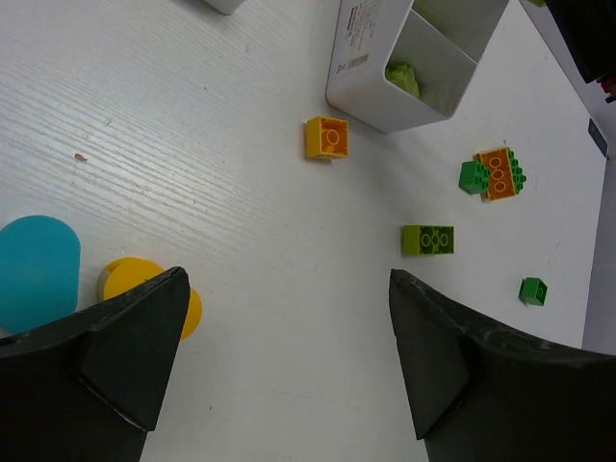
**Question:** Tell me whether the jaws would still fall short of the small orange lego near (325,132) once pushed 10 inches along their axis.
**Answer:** Nope.

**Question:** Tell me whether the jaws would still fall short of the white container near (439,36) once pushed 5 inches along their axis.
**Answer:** Yep.

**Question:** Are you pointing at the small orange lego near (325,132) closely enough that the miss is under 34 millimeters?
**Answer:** Nope.

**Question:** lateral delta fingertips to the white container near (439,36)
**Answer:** Right: 4.5 inches.

